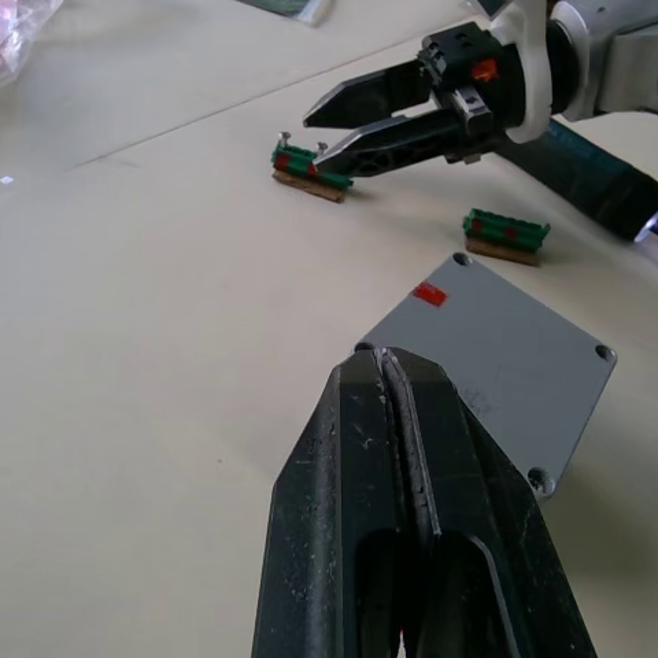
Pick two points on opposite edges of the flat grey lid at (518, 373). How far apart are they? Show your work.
Real size ≈ 7.4 cm
Opposite edges: (418, 285), (582, 430)
Size in the image = √((582 − 418)² + (430 − 285)²) = 219 px
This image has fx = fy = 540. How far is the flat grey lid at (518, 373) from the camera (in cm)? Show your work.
Depth = focal length × real size ÷ size in the image = 540 × 7.4 ÷ 219 = 18.2 cm
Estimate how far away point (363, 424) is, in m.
0.07
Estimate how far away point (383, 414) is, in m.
0.07
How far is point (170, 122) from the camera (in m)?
0.33
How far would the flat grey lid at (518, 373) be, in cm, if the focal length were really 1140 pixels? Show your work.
Depth = focal length × real size ÷ size in the image = 1140 × 7.4 ÷ 219 = 38.5 cm
